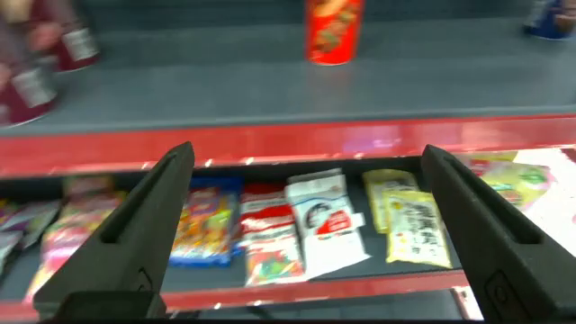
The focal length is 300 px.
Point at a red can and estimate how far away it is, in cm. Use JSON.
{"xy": [335, 31], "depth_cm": 37.8}
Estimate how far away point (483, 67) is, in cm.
39.7
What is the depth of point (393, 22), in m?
0.531
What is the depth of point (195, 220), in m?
0.681
